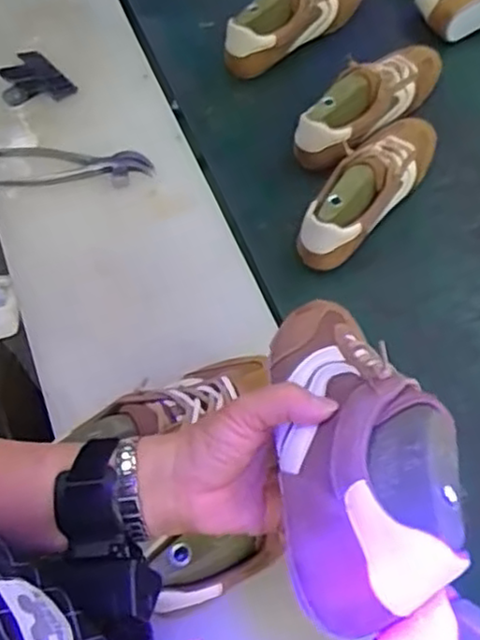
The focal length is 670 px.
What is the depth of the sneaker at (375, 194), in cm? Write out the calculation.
Edge pixels: (428, 122), (300, 257)
Actual span across the line of sight ≈ 22.0 cm
Apparent span = √((428 - 300)² + (257 - 122)²) = 186 px
Depth = focal length × actual span / apparent span = 670 × 22.0 / 186 = 79.2 cm
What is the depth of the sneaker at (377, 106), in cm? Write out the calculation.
Edge pixels: (293, 151), (439, 52)
Actual span across the line of sight ≈ 22.5 cm
Apparent span = √((439 - 293)² + (151 - 52)²) = 176 px
Depth = focal length × actual span / apparent span = 670 × 22.5 / 176 = 85.7 cm
